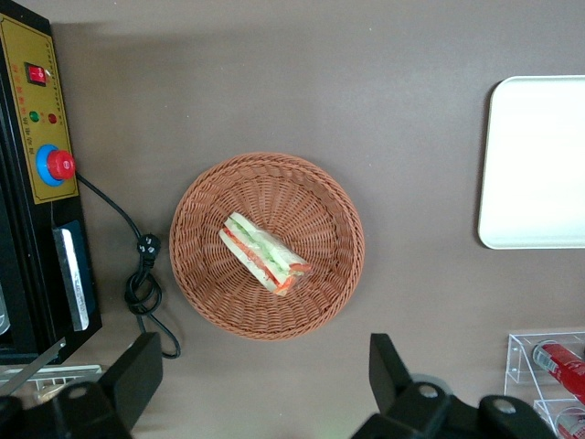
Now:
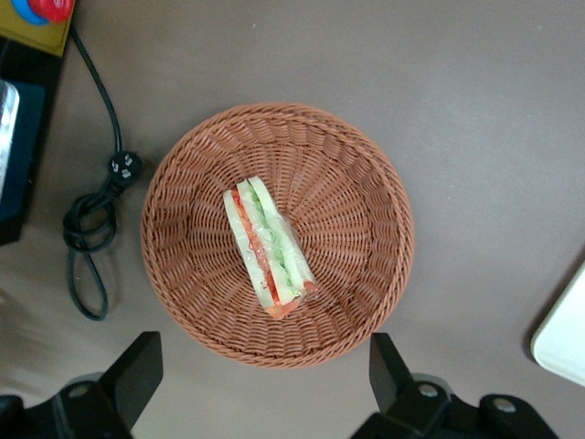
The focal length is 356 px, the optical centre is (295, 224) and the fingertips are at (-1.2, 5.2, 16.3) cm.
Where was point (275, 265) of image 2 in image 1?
[267, 262]
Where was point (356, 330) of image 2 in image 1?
[346, 282]
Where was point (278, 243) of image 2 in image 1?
[264, 248]
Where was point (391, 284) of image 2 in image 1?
[354, 241]
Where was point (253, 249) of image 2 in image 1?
[251, 259]
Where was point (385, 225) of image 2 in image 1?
[332, 204]
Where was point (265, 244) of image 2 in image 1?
[257, 253]
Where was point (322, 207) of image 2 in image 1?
[286, 211]
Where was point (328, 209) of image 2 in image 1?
[291, 211]
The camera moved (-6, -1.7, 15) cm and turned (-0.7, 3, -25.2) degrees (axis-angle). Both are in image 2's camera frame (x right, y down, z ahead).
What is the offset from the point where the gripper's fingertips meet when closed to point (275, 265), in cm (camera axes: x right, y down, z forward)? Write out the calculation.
Match in image 1: (267, 262)
Lens distortion: small
Without the rotation = (267, 262) rotated by (0.7, -3, 25.2) degrees = (236, 238)
Parallax in x = 236 − 275 = -39 px
Pixels from centre = 236 − 295 = -59 px
Depth = (focal length × move right − pixels from centre × move ahead) ÷ parallax = (356 × (-6) − (-59) × 15) ÷ (-39) = (-2136 − (-885)) ÷ (-39) = -1251 ÷ (-39) = 32.1 cm
Right of the camera = (x − centre x) × depth ÷ focal length = (275 − 295) × 32.1 ÷ 356 = -1.8 cm
Down from the camera = (y − centre y) × depth ÷ focal length = (265 − 224) × 32.1 ÷ 356 = 3.7 cm
Offset = (right, down, depth) − fingertips = (-1.8, 3.7, 32.1) − (-1.2, 5.2, 16.3) = (-0.6, -1.5, 15.8) cm
Would closing now pinch that exact spot? no
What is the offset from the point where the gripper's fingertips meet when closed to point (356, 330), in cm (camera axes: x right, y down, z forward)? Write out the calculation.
Match in image 1: (346, 282)
Lens distortion: small
Without the rotation = (346, 282) rotated by (0.7, -3, 25.2) degrees = (299, 290)
Parallax in x = 299 − 356 = -57 px
Pixels from centre = 299 − 295 = 4 px
Depth = (focal length × move right − pixels from centre × move ahead) ÷ parallax = (356 × (-6) − 4 × 15) ÷ (-57) = (-2136 − 60) ÷ (-57) = -2196 ÷ (-57) = 38.5 cm
Right of the camera = (x − centre x) × depth ÷ focal length = (356 − 295) × 38.5 ÷ 356 = 6.6 cm
Down from the camera = (y − centre y) × depth ÷ focal length = (330 − 224) × 38.5 ÷ 356 = 11.5 cm
Offset = (right, down, depth) − fingertips = (6.6, 11.5, 38.5) − (-1.2, 5.2, 16.3) = (7.8, 6.3, 22.2) cm
Would closing now pinch that exact spot? no
